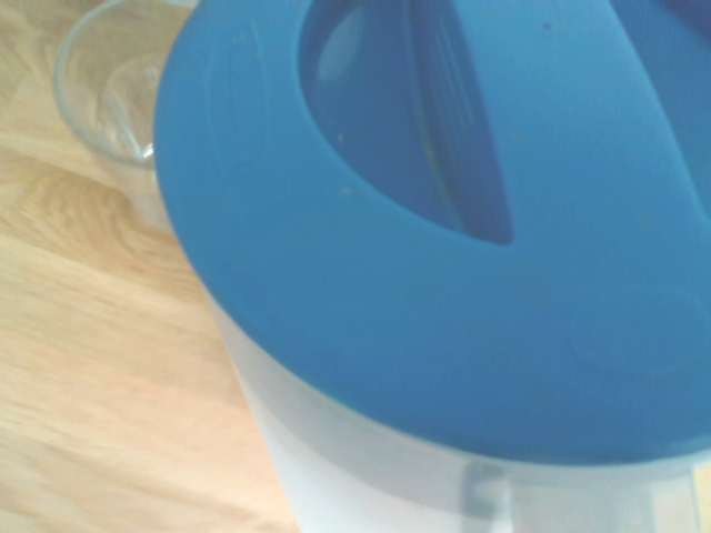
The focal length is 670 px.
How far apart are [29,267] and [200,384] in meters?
0.123

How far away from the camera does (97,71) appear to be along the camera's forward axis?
0.429m

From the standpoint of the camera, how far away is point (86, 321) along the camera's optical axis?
1.318 ft

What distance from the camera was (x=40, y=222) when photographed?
410 mm

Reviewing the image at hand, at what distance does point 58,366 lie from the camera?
395 millimetres

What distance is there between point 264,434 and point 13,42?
29.1 cm

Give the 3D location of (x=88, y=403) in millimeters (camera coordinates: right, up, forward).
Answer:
(-156, -83, 394)

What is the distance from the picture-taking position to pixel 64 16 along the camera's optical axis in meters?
0.439

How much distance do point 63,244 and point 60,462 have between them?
0.127 m

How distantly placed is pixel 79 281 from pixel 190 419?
0.348ft

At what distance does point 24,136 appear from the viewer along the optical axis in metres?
0.418

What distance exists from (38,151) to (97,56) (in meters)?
0.071

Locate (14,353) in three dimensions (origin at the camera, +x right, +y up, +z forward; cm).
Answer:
(-19.7, -5.4, 39.3)

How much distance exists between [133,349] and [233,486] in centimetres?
10.0

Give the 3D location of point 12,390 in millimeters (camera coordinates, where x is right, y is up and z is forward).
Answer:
(-197, -74, 389)

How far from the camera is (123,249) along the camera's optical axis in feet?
1.357

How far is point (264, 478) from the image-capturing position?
0.399 m

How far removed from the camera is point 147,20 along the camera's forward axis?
1.449ft
